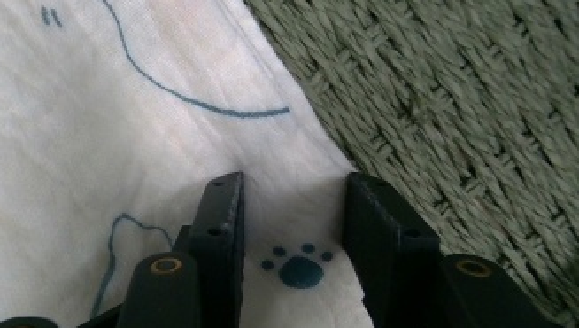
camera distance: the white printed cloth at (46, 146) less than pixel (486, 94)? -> Yes.
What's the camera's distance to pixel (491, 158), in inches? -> It's 4.9 inches away.
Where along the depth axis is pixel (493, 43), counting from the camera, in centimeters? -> I'd estimate 11.8 centimeters.
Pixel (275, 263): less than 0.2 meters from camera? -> Yes.
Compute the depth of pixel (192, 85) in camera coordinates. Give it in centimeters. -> Its depth is about 9.3 centimeters.
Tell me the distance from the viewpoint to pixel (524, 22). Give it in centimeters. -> Roughly 11.8 centimeters.
